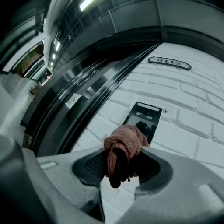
[INFO] depth of the cloth at pixel (x=123, y=147): 7.1cm
[INFO] depth of point (x=177, y=70): 19.7cm
[INFO] depth of point (x=82, y=131): 21.2cm
